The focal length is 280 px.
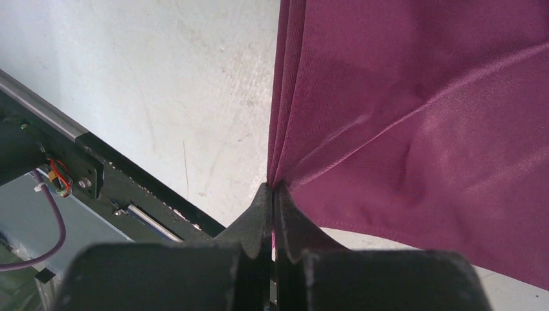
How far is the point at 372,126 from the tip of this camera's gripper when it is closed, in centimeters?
7.6

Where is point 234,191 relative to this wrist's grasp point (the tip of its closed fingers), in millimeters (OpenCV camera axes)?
(-38, 17, 116)

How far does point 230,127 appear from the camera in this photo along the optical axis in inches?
8.99

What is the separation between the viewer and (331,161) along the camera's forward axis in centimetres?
18.5

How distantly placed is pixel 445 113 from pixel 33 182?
1.817 ft

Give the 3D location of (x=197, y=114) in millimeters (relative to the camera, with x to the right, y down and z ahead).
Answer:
(-67, -35, 235)

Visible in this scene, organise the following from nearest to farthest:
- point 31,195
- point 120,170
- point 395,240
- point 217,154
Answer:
1. point 395,240
2. point 217,154
3. point 120,170
4. point 31,195

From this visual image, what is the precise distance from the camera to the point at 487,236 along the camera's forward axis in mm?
187

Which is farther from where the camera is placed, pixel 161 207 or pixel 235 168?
pixel 161 207

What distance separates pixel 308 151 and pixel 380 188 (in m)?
0.065

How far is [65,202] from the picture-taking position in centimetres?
42.2

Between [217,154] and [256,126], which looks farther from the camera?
[217,154]

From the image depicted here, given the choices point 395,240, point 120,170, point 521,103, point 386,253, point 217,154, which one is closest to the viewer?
point 386,253

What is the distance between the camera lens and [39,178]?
407 mm

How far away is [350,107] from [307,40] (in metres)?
0.048

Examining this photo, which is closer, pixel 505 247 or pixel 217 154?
pixel 505 247

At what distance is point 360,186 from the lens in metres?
0.202

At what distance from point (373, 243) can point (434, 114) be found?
119 mm

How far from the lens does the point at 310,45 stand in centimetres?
16.4

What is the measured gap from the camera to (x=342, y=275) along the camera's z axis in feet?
0.102

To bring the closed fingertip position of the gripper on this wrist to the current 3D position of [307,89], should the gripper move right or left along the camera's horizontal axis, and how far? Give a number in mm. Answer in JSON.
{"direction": "right", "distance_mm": 20}

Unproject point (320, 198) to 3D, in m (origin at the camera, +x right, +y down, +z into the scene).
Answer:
(0.035, 0.034, 0.220)

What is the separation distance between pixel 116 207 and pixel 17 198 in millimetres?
290

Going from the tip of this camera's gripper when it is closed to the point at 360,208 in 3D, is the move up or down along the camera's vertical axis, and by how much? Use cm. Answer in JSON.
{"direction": "down", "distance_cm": 2.3}

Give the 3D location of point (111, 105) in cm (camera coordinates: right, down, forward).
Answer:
(-16.3, -5.0, 27.2)

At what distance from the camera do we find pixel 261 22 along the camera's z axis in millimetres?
176

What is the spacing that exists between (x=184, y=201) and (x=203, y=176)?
5.7 cm
